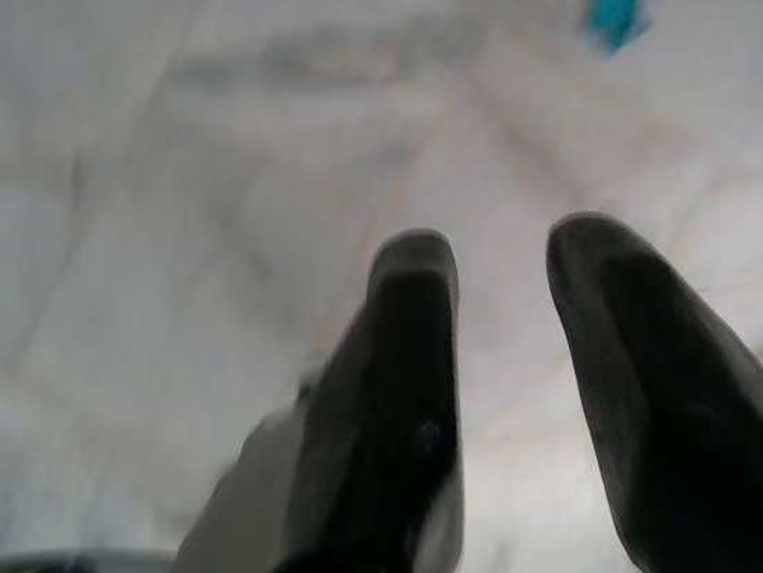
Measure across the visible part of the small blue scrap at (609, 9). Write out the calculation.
Real size ≈ 6.3 cm
Edges: (586, 9), (643, 9)
Apparent size = 643 − 586 = 57 px
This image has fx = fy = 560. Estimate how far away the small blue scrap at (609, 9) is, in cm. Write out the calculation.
Distance from the camera = focal length × real size / apparent size = 560 × 6.3 / 57 = 61.9 cm
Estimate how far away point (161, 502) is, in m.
0.670
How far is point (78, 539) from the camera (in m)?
0.678
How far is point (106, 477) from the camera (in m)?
0.677
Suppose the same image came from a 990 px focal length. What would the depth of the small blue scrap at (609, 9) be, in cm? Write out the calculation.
Distance from the camera = focal length × real size / apparent size = 990 × 6.3 / 57 = 109.4 cm
